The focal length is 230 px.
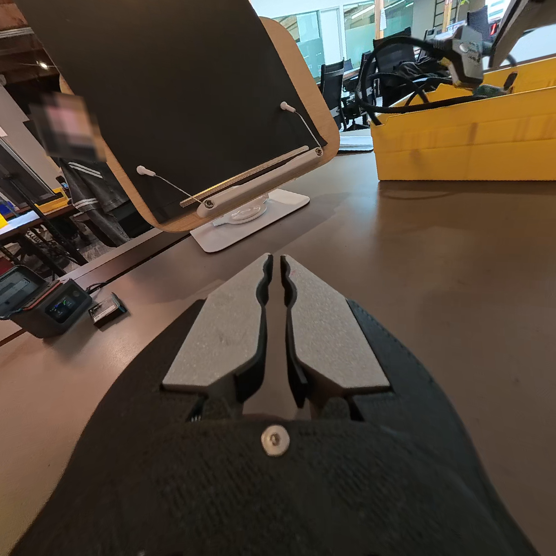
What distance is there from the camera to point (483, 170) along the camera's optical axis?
32.4 centimetres

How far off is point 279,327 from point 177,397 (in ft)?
0.569

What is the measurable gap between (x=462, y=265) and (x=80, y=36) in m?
0.505

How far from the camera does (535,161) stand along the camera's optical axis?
0.933 ft

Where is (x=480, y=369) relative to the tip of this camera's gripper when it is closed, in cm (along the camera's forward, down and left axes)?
(0.4, 7.6, -13.6)

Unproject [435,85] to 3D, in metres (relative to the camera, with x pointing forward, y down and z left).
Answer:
(0.417, -0.345, -0.281)

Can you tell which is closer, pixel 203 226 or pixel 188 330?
pixel 188 330

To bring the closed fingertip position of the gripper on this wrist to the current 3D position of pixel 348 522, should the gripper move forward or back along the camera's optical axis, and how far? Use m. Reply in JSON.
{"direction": "back", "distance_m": 0.113}

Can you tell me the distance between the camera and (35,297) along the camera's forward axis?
328 millimetres

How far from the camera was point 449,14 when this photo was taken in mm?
4790

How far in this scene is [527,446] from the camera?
0.123 metres

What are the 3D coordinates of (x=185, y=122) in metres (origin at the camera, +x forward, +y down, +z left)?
(0.310, -0.207, 0.123)

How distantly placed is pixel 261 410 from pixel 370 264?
0.189 m

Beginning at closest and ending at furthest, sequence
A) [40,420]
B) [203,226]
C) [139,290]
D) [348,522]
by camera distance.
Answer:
[348,522] → [40,420] → [139,290] → [203,226]

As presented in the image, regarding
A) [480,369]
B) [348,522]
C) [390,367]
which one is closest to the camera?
[348,522]

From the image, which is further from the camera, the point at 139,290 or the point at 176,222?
the point at 139,290

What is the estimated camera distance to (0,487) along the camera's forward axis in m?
0.185

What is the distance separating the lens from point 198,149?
313 millimetres

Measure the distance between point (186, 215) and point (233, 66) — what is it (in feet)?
0.766

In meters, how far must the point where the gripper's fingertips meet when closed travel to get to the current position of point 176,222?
0.206

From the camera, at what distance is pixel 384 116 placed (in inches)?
15.07

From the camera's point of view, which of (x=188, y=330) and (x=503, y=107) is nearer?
(x=188, y=330)

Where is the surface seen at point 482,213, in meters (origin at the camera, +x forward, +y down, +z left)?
(0.281, -0.078, -0.247)

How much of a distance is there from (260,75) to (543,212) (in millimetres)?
404

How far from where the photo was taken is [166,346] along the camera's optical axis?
0.249ft

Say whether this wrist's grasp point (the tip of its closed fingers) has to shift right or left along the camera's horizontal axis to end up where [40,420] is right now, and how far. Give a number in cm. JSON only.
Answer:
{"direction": "left", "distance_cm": 23.0}
